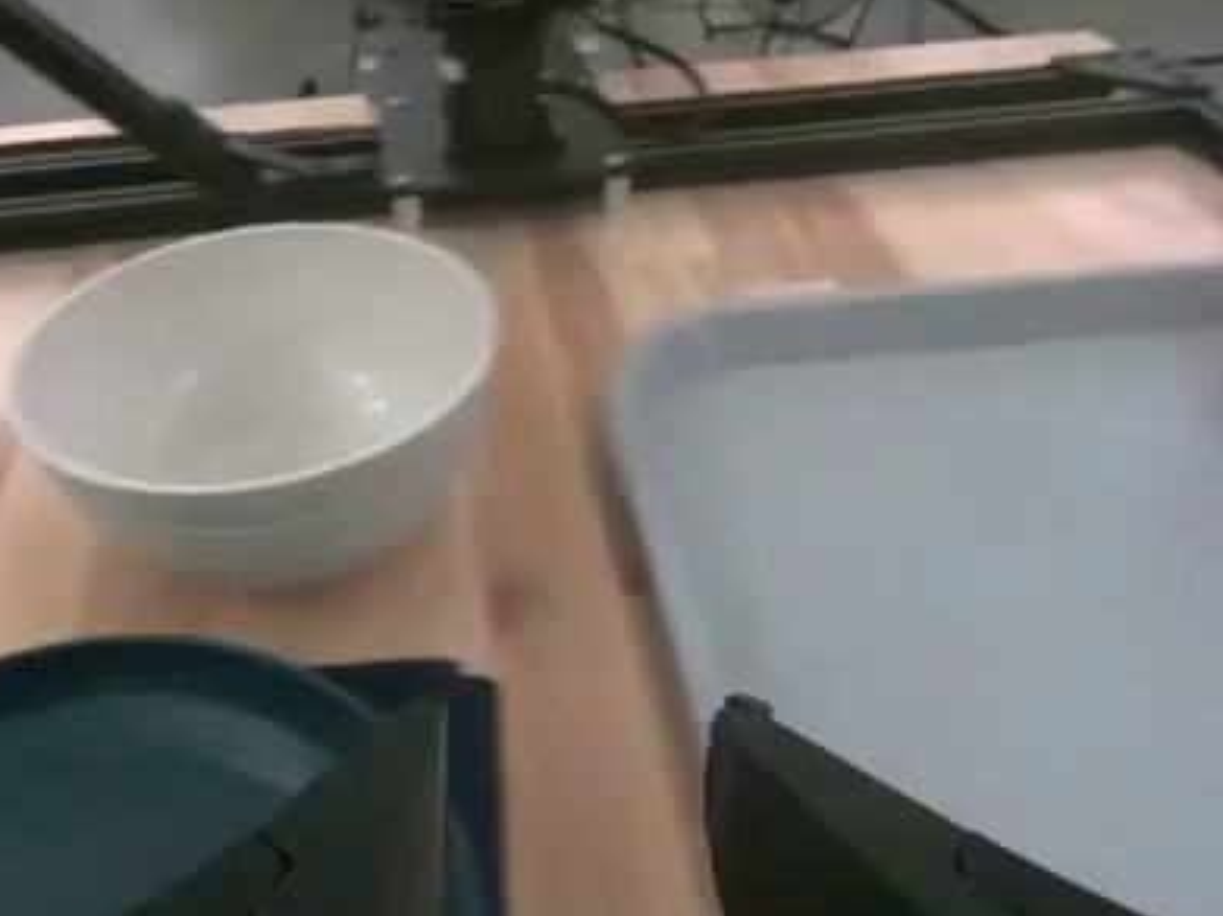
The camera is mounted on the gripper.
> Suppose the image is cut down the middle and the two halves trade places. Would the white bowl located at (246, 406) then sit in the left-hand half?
no
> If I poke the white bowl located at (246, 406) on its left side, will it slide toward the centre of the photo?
yes
